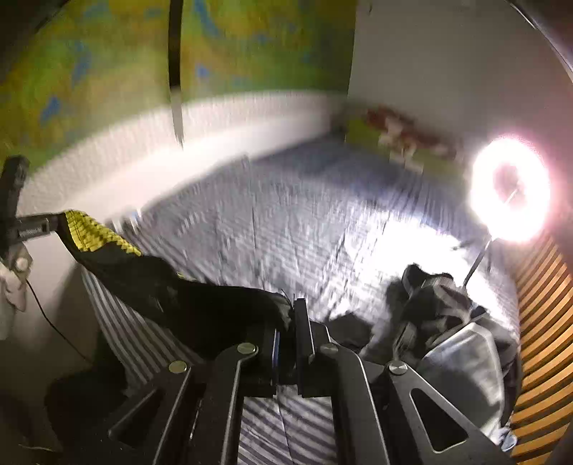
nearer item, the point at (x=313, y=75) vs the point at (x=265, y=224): The point at (x=265, y=224).
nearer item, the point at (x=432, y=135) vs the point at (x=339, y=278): The point at (x=339, y=278).
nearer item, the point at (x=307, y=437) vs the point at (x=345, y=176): The point at (x=307, y=437).
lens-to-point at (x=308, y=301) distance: 49.5cm.
